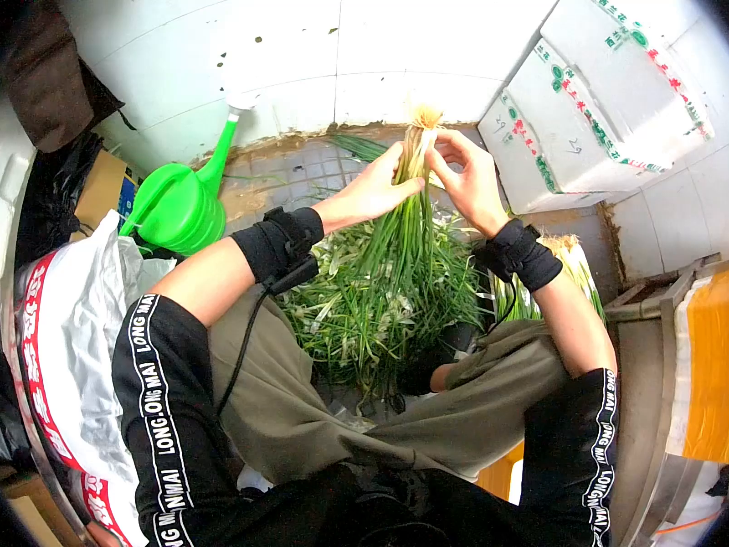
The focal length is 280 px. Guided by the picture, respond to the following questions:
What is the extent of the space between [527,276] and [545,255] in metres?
0.035

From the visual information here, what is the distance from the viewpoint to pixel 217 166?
65.5 cm

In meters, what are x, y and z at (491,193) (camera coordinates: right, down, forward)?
(0.153, -0.097, 0.302)

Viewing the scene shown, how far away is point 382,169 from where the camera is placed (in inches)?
12.87

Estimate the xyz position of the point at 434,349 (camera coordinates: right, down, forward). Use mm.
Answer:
(202, 220, 772)

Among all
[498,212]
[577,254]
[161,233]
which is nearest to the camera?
[498,212]

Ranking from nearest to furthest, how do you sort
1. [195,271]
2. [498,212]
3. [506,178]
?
[195,271]
[498,212]
[506,178]

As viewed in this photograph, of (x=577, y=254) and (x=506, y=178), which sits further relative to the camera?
(x=506, y=178)

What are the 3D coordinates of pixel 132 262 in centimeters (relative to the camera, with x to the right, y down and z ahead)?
(-49.8, -2.3, 44.3)

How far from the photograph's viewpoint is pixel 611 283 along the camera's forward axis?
98.6 centimetres

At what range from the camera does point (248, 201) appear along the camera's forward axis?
0.845 meters

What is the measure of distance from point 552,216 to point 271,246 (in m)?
1.207

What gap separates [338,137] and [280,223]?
76.7 centimetres

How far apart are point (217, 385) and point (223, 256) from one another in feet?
0.459

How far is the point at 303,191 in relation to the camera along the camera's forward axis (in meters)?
0.882

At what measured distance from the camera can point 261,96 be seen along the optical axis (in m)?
0.630

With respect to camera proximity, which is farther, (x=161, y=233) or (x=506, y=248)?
(x=161, y=233)

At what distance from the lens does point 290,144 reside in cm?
88.2

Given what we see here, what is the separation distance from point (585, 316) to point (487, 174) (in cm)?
20.7

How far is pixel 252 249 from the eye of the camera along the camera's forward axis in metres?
0.262

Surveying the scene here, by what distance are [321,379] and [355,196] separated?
0.600 meters

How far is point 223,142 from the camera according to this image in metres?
0.614
